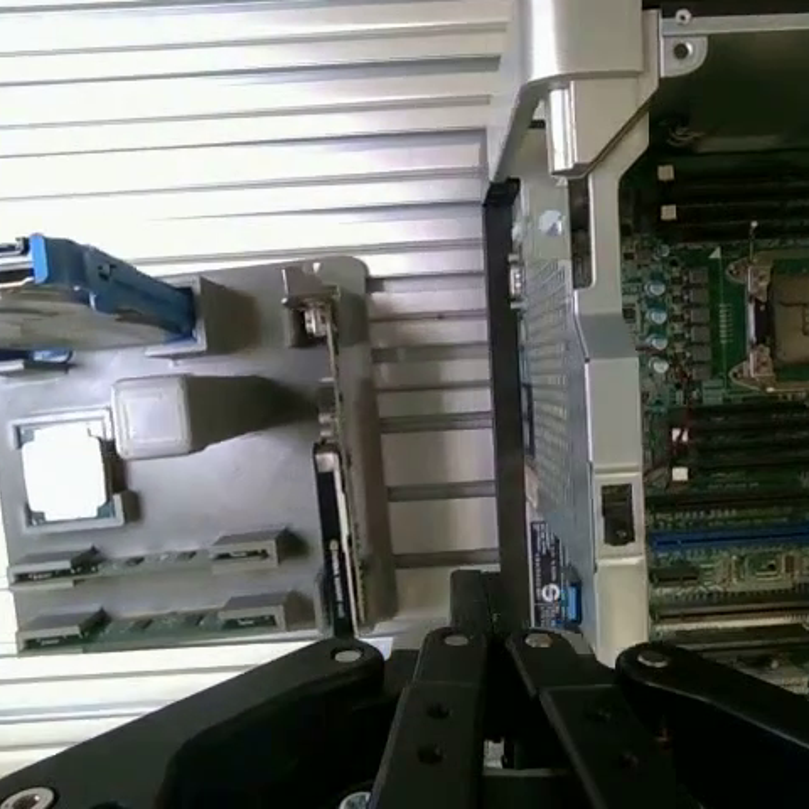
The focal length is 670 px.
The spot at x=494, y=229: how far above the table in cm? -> ~1.8 centimeters
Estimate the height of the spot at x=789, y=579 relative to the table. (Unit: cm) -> ~1.6 centimeters
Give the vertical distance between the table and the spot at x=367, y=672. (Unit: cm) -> ~28.2 centimeters
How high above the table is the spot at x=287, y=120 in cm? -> ~0.0 centimeters
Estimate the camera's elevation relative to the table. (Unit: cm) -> ~38.2 centimeters
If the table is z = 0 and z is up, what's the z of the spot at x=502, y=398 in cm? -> ~1.7 centimeters
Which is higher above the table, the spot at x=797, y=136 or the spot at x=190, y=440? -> the spot at x=190, y=440
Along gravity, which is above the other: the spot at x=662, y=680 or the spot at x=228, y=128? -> the spot at x=662, y=680
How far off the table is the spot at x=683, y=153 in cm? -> ~2.5 centimeters
